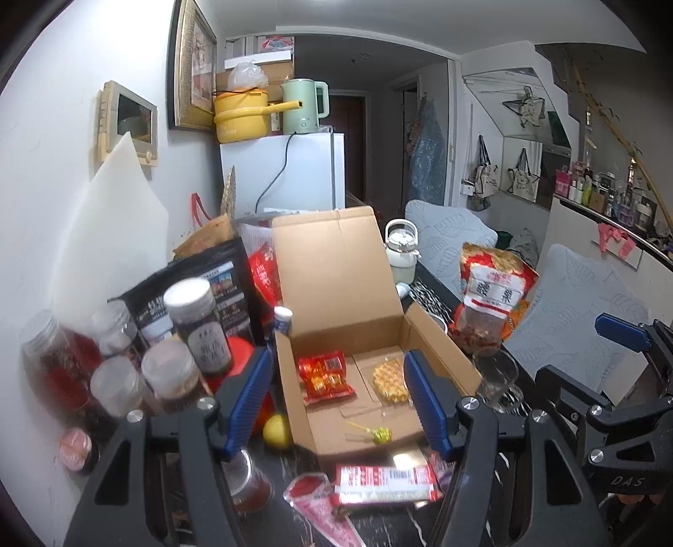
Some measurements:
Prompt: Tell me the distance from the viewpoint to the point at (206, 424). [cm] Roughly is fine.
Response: 6 centimeters

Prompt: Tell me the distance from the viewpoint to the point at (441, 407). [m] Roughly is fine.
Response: 0.07 meters

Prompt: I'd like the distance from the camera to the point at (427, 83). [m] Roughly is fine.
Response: 1.73 meters

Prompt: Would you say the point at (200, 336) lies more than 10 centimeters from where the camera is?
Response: Yes

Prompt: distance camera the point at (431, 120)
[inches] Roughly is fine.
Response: 72 inches

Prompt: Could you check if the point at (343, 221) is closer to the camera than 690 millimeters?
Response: Yes

